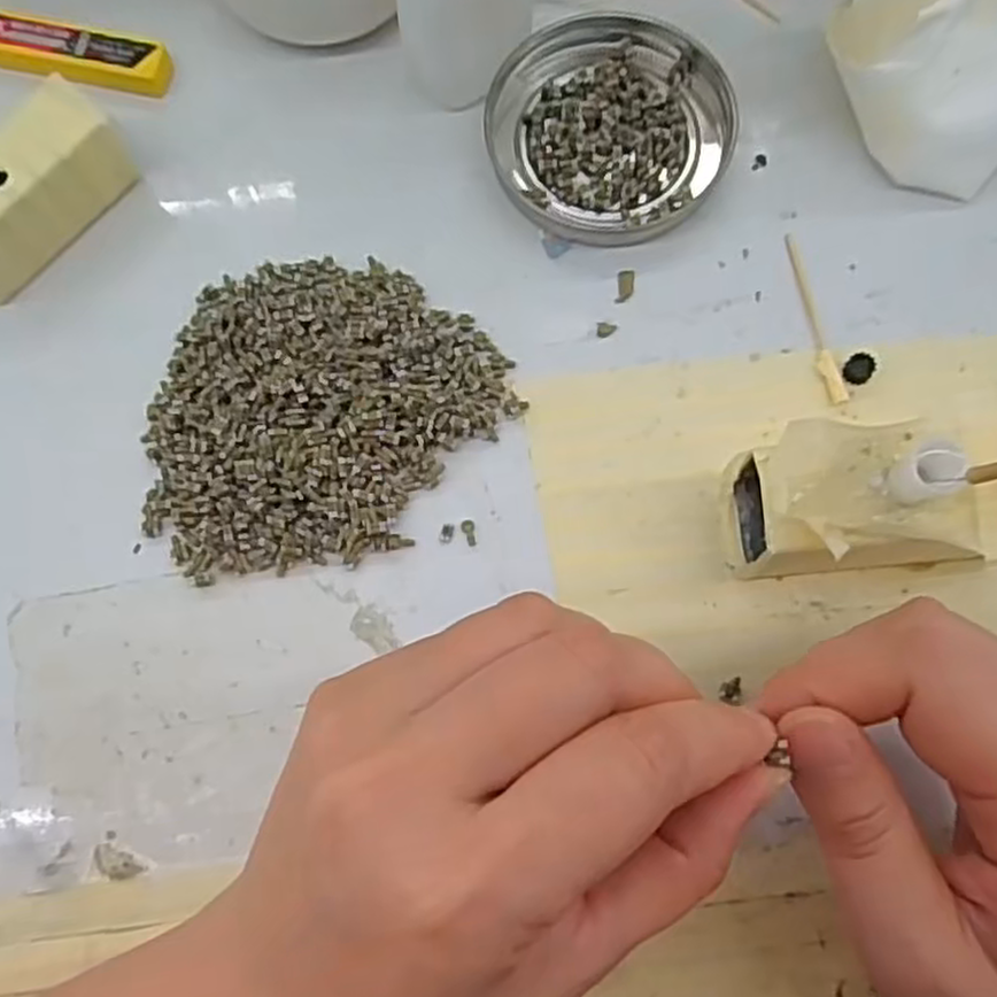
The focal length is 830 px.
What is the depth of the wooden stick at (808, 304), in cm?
26.1
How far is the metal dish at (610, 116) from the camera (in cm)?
27.1
